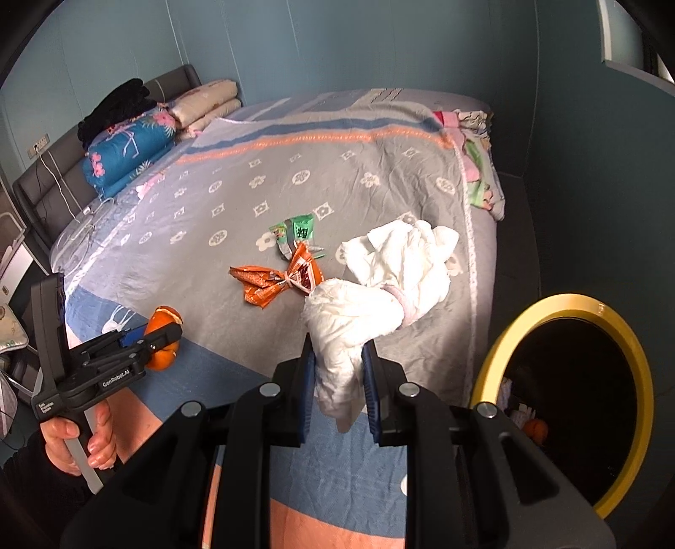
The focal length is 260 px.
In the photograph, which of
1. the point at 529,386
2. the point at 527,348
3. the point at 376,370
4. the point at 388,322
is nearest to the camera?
the point at 376,370

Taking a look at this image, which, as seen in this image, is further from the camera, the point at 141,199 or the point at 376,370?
the point at 141,199

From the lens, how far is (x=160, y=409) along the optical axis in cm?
26.5

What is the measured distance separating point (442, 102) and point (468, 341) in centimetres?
115.3

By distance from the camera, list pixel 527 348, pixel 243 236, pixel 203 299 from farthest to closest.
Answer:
pixel 243 236, pixel 203 299, pixel 527 348

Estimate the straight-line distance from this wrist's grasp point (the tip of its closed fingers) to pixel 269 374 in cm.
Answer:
20.4

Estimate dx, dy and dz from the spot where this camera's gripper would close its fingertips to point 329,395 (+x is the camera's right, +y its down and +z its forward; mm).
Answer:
(-5, 18, -21)

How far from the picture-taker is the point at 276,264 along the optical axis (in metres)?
0.420

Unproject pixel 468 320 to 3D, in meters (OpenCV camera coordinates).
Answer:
(0.162, 0.057, 0.294)

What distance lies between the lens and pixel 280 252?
0.435 meters

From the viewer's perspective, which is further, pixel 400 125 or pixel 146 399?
pixel 400 125

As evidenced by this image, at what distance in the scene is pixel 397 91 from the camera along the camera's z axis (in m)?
1.161

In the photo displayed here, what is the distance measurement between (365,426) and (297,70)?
194.3 cm

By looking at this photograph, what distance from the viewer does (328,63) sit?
1.253 m

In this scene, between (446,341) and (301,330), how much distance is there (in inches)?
7.18

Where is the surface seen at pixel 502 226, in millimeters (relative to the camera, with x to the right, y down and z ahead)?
(767, -225, 1032)

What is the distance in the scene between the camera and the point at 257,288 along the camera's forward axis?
0.362 m

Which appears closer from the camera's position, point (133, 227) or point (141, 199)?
point (133, 227)

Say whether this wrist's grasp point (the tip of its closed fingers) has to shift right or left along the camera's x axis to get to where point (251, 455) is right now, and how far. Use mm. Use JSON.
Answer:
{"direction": "left", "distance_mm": 21}

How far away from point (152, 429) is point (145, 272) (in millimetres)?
382

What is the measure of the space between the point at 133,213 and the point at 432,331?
3.370 feet

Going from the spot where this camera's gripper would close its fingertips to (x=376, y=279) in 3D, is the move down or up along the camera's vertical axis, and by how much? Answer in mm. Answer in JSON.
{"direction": "up", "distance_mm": 34}

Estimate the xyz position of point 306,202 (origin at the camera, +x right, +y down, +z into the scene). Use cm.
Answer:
(-6.4, -14.3, 50.4)

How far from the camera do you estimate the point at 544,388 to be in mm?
251

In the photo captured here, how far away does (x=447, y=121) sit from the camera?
63.5cm

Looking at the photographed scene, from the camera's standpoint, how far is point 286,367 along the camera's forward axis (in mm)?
92

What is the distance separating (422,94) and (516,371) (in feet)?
4.427
